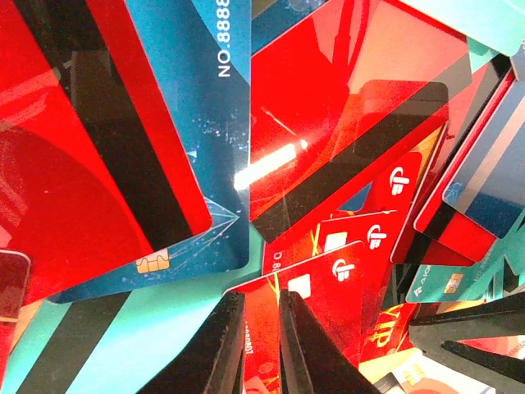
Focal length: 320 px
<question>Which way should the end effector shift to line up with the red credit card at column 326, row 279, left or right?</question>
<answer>Hmm, right.</answer>
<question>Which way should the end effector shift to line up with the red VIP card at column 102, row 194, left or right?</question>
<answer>Hmm, left.</answer>
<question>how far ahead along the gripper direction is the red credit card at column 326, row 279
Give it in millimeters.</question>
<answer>21 mm in the pointing direction.</answer>
